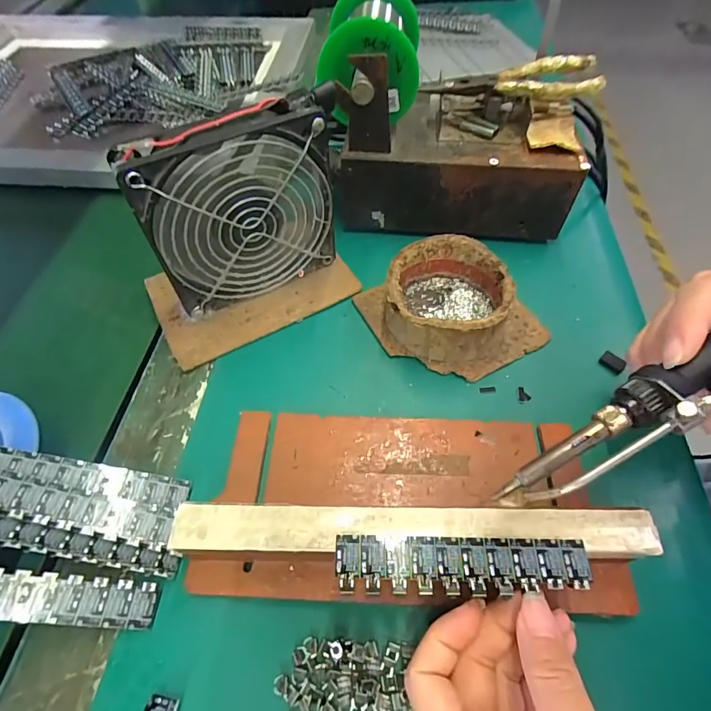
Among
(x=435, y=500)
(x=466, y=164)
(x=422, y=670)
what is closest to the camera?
(x=422, y=670)

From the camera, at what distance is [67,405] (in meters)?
0.283

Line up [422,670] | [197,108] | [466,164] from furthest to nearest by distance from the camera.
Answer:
[197,108], [466,164], [422,670]

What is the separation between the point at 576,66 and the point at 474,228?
0.446ft

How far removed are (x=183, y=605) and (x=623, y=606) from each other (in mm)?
211

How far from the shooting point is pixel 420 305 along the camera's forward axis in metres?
0.316

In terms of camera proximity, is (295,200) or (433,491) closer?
(433,491)

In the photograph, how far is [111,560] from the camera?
20.6 centimetres

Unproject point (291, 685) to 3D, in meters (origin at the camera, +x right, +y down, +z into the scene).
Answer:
(-0.029, 0.147, 0.191)

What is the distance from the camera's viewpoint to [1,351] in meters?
0.308

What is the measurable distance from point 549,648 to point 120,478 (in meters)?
0.216

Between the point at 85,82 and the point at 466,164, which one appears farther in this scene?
the point at 85,82

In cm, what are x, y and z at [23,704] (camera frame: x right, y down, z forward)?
(-15.1, 15.9, 19.4)

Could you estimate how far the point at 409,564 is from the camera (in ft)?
0.610

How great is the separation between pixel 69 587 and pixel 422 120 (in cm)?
37.5

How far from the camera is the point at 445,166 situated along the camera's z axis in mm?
309

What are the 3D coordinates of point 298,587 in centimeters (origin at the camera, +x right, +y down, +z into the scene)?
(-2.8, 11.4, 21.0)

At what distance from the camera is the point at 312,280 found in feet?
1.092

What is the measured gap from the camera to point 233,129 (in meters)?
0.230

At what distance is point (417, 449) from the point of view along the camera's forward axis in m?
0.250

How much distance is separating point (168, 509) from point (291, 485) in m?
0.066

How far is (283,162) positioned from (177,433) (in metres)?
0.177

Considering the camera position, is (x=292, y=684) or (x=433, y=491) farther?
(x=433, y=491)
